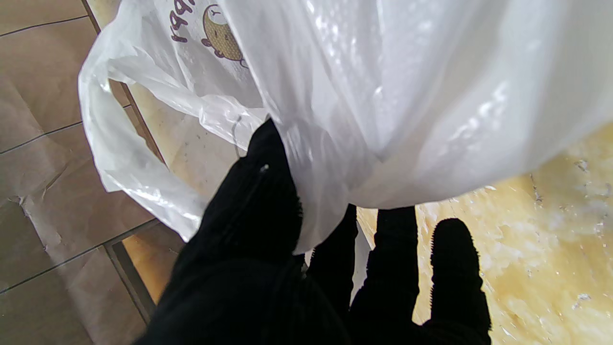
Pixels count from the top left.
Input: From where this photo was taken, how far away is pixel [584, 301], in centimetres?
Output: 17.3 centimetres
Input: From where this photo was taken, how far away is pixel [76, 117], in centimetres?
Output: 49.1 centimetres
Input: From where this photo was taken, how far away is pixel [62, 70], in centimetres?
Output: 50.1 centimetres
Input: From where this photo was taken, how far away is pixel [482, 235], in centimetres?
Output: 23.9 centimetres
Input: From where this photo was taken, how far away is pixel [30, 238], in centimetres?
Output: 44.2 centimetres
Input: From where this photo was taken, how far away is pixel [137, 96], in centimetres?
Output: 52.6 centimetres
